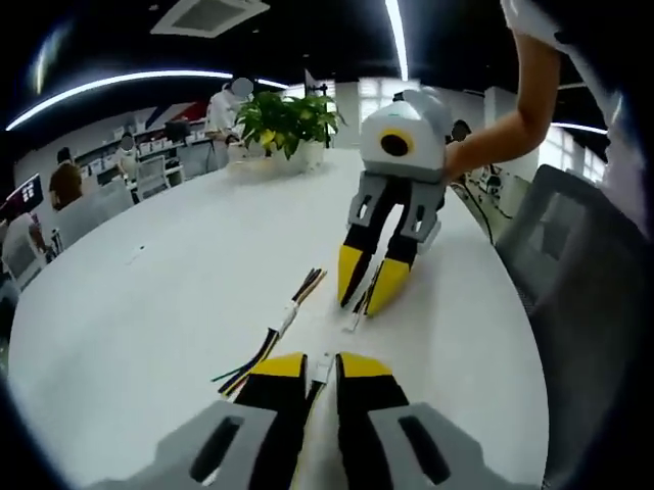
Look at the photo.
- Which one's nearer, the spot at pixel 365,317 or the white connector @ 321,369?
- Should be the white connector @ 321,369.
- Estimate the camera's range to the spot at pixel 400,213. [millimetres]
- 390 mm.
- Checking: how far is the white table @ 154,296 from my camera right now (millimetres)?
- 199 mm.
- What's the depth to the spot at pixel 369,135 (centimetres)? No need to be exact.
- The spot at pixel 369,135 sits about 16 cm away.
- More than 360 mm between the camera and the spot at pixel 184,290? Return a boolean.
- false
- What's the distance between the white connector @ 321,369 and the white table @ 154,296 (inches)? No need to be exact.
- Roughly 9 in.
